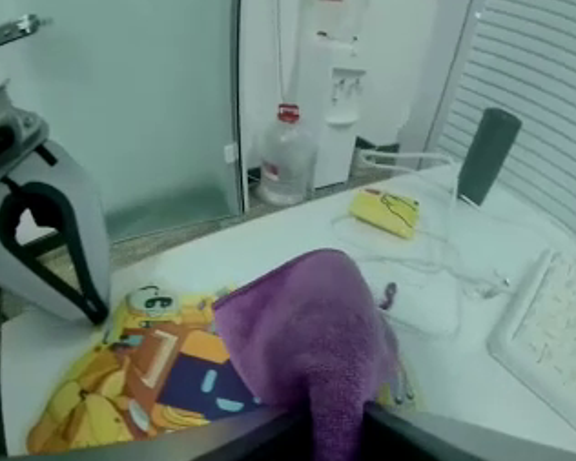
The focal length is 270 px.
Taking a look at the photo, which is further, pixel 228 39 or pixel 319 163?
pixel 319 163

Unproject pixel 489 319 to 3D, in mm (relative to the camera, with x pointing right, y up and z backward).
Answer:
(158, -69, -174)

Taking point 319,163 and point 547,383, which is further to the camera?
point 319,163

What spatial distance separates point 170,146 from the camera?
1.19 metres

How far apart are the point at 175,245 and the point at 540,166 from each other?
1.41 metres

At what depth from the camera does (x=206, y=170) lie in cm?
133.1

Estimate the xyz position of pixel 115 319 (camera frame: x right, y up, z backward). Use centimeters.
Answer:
(-11.9, -5.7, -17.1)

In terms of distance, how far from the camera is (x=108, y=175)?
112.8cm

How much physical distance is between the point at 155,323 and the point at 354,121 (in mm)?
1716

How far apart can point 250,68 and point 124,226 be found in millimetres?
1005

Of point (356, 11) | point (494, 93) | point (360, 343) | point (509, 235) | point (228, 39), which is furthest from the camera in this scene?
point (356, 11)

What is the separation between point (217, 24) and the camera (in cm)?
96.6

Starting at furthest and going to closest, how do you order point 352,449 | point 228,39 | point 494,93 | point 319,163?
1. point 319,163
2. point 228,39
3. point 494,93
4. point 352,449

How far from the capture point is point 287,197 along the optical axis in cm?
166.8

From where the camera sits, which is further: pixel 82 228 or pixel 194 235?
pixel 194 235

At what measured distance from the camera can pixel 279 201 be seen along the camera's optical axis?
1.67m

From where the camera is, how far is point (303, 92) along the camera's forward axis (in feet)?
4.98

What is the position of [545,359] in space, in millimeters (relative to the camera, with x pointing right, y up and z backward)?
(165, -81, -118)

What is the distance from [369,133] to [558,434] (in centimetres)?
221.8

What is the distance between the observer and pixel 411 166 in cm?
51.6

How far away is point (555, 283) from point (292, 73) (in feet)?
5.46

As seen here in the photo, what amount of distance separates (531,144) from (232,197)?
133.2 cm

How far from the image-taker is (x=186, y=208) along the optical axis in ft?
4.60
